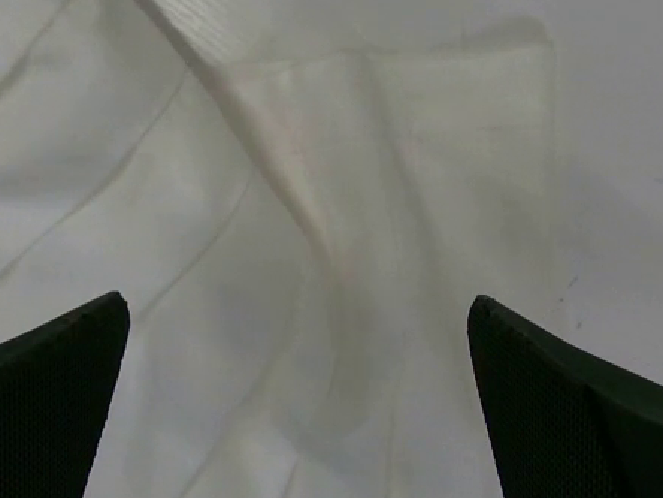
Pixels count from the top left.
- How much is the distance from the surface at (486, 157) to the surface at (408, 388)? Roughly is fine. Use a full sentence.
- The surface at (486, 157) and the surface at (408, 388) sit about 12cm from each other.
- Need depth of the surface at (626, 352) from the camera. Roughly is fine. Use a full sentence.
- The camera's distance to the surface at (626, 352) comes out to 30cm.
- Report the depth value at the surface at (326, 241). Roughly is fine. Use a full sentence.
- Relative to the camera, the surface at (326, 241) sits at a depth of 26cm.
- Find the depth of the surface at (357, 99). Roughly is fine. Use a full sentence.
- The estimated depth of the surface at (357, 99) from the camera is 25cm.
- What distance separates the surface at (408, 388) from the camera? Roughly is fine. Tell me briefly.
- The camera is separated from the surface at (408, 388) by 29cm.
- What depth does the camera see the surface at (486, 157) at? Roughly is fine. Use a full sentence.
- The distance between the lens and the surface at (486, 157) is 26cm.
